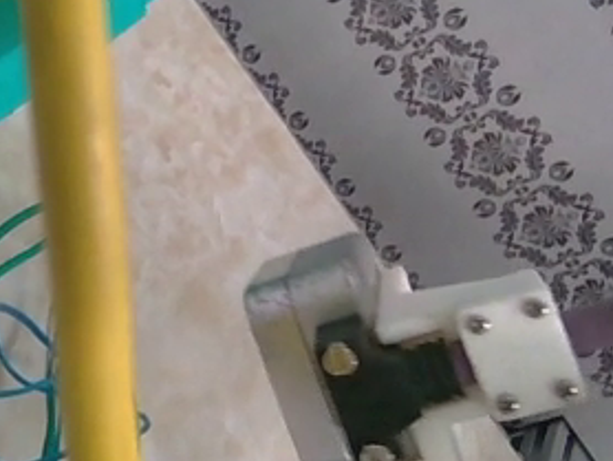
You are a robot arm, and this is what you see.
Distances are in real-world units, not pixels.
Prompt: How far is it from pixel <5, 429> over to pixel <151, 25>? Answer in a sentence.
Response: The direct distance between pixel <5, 429> and pixel <151, 25> works out to 10.5 in.

Prompt: How far is pixel <5, 429> from where the picture was taken? Answer in a sentence.
Response: Relative to the camera, pixel <5, 429> sits at a depth of 12.5 in.

Prompt: Please report the distance between the lens and pixel <263, 387>. Answer in a sentence.
Response: Seen from the camera, pixel <263, 387> lies at a depth of 17.4 in.

